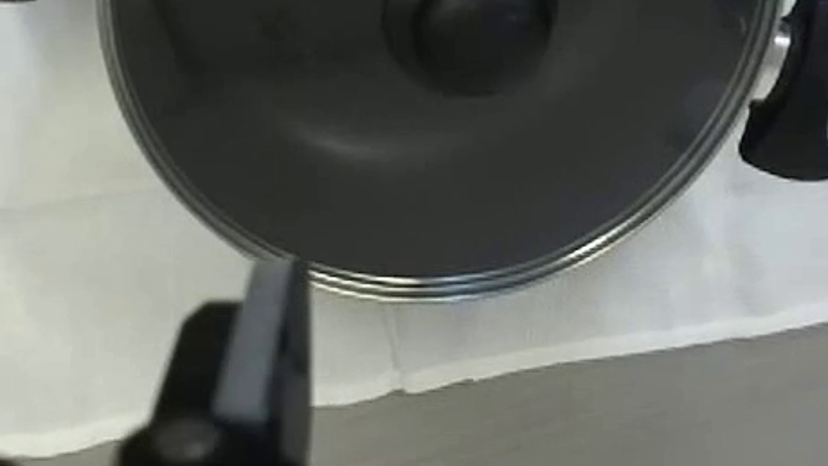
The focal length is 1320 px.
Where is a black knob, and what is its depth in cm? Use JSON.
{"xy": [467, 4], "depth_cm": 45.5}
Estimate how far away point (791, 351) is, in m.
0.695
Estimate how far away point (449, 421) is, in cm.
67.8
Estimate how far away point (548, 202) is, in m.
0.505
